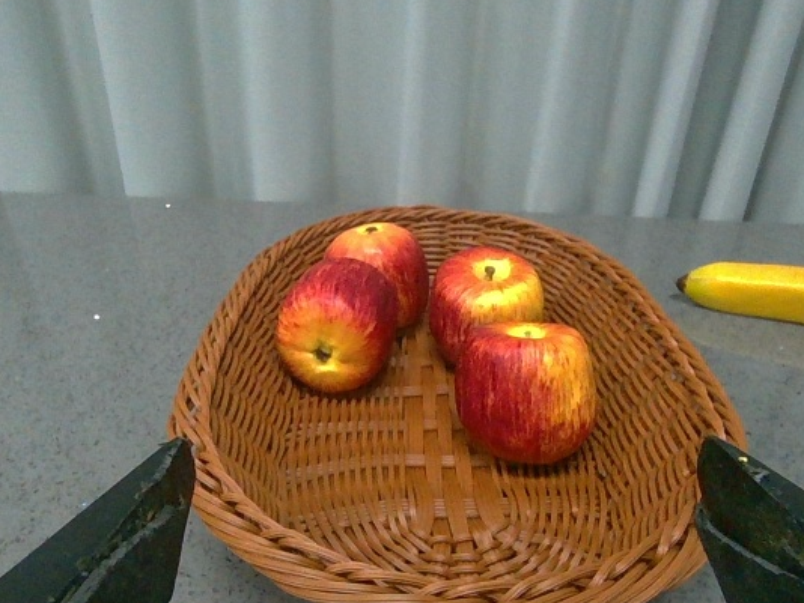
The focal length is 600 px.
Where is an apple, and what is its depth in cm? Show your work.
Location: (524, 384)
Edge pixels: (455, 393), (595, 393)
Size in pixels = 595 - 455 = 140 px
Real size ≈ 6.3 cm
Depth = focal length * real size / size in pixels = 600 * 6.3 / 140 = 27.0 cm
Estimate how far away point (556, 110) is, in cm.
61.3
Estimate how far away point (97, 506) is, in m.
0.079
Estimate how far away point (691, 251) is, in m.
0.572
